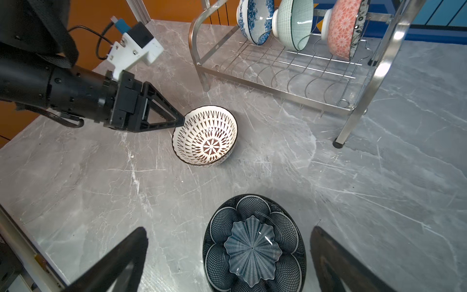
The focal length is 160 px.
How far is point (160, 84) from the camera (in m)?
0.468
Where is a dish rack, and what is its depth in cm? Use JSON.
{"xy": [377, 75], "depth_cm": 19.0}
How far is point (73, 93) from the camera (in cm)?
18.2
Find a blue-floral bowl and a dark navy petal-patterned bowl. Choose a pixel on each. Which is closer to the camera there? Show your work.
Blue-floral bowl: pixel (255, 20), depth ≈ 40.6 cm
Dark navy petal-patterned bowl: pixel (253, 245), depth ≈ 22.5 cm
Comparison: 22.5 < 40.6
Closer to the camera: dark navy petal-patterned bowl
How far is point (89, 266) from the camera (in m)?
0.260
